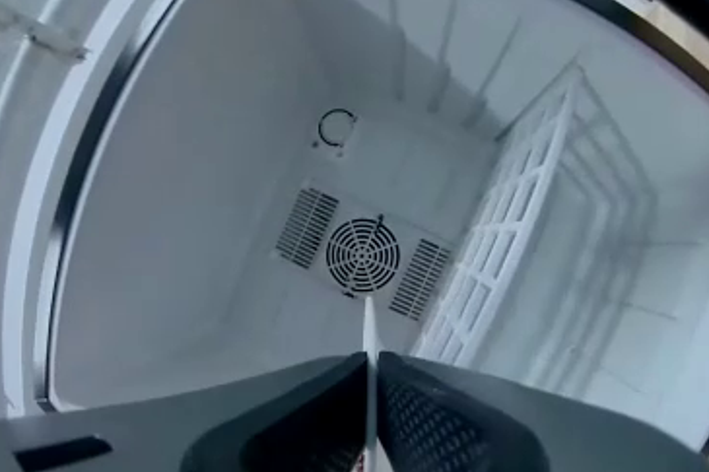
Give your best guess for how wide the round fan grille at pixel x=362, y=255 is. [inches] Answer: 3.2 in.
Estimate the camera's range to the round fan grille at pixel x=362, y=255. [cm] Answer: 32.1 cm.
